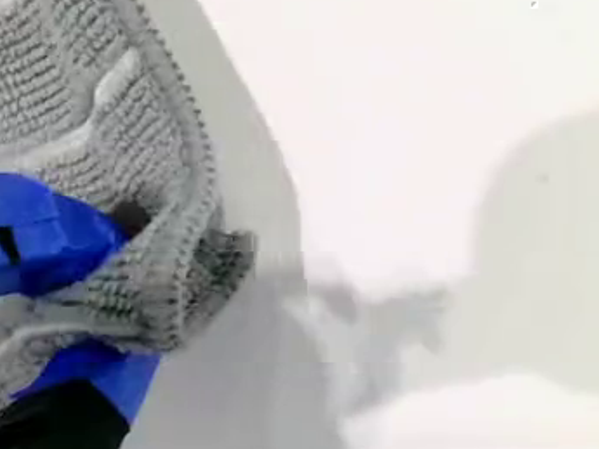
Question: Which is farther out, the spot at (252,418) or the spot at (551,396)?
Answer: the spot at (252,418)

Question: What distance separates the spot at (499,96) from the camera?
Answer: 0.133 meters

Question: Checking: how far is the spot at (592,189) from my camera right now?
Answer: 0.134 meters

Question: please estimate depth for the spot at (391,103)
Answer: 0.139 meters

